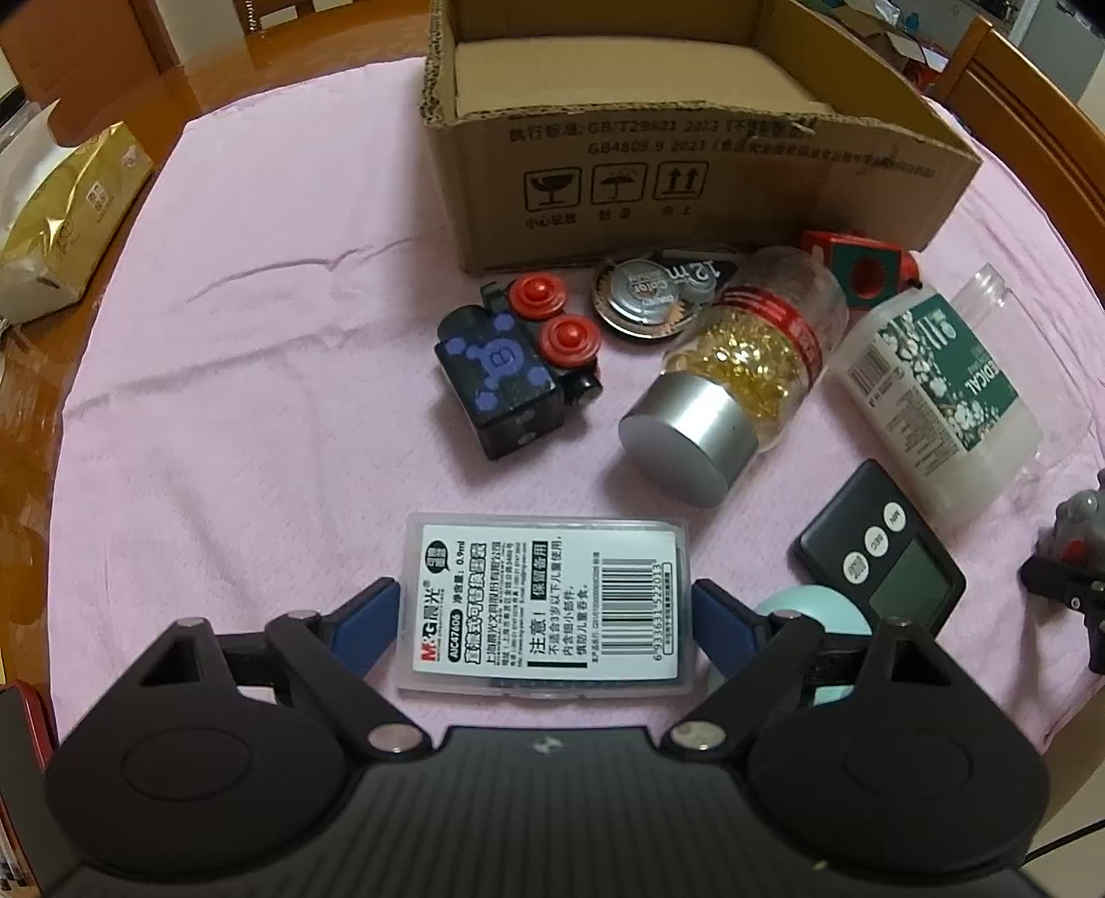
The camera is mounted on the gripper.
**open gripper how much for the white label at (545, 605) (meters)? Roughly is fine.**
0.04 meters.

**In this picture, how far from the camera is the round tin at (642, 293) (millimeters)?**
183 millimeters.

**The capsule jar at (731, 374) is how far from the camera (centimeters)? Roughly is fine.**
14 centimeters.

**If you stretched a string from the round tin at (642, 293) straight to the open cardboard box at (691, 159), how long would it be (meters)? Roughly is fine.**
0.05 meters.

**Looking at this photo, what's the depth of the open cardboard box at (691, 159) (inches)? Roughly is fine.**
6 inches.

